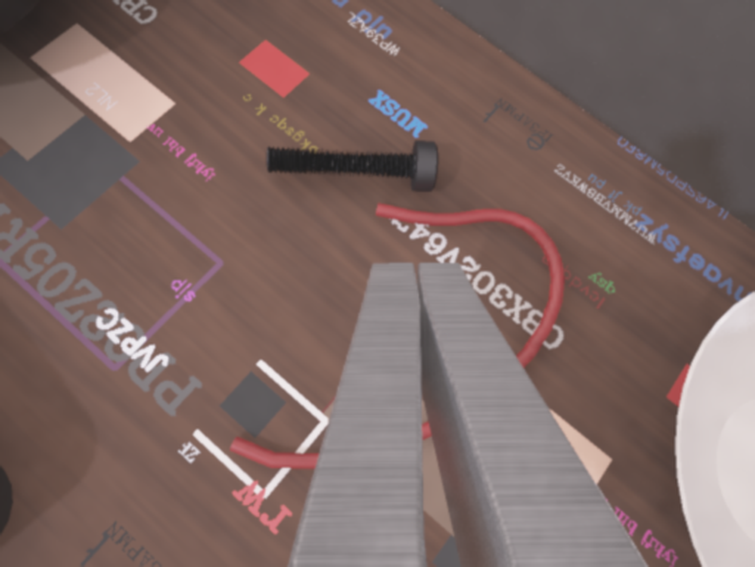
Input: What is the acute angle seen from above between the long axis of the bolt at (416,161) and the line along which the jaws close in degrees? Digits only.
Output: 1
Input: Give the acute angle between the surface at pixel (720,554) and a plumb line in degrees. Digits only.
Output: 48
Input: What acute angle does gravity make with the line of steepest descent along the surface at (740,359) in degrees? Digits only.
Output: 49
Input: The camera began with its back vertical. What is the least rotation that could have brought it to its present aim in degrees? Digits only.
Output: 73
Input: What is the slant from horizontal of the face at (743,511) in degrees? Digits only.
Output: 0
